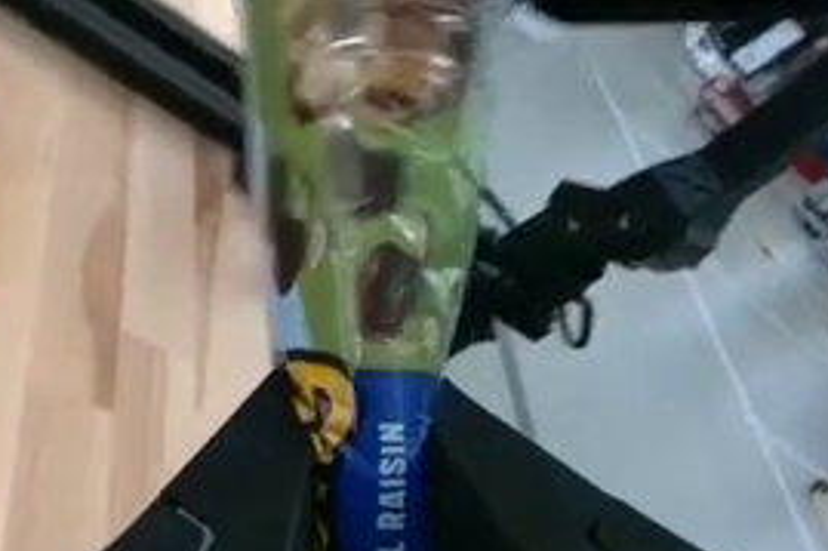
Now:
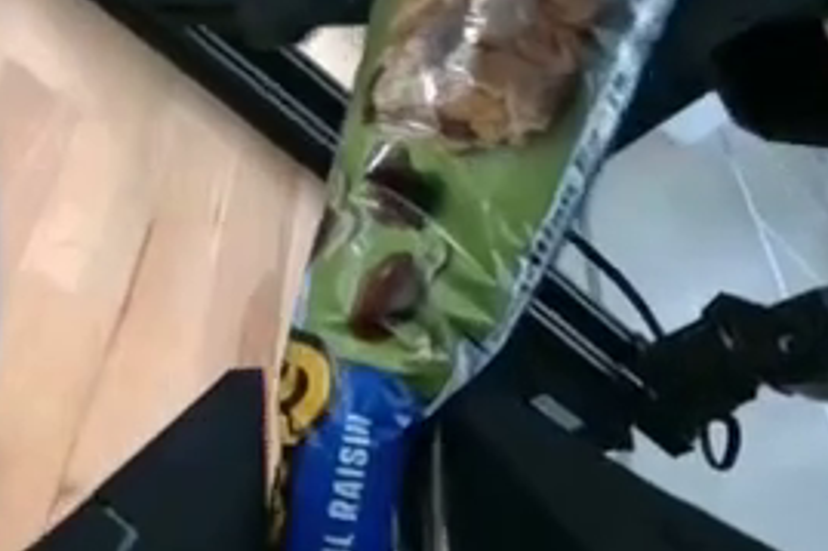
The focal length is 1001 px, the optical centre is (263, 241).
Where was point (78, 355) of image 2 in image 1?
out of view
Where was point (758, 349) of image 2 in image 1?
[602, 229]
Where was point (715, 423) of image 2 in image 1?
[570, 304]
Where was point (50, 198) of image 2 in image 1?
out of view
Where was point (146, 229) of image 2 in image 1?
out of view
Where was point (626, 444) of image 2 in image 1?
[488, 336]
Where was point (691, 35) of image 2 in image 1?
moved
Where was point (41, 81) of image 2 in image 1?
out of view
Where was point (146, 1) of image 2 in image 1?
out of view
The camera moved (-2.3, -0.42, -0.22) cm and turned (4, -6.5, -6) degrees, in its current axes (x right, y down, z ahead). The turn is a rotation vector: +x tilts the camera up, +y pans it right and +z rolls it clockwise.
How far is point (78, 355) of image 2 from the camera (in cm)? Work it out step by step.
Same point in image 1: out of view, so can't triangulate
Depth ≈ 39.7 cm
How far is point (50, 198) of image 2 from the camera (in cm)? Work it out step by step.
Same point in image 1: out of view, so can't triangulate
Depth ≈ 43.1 cm
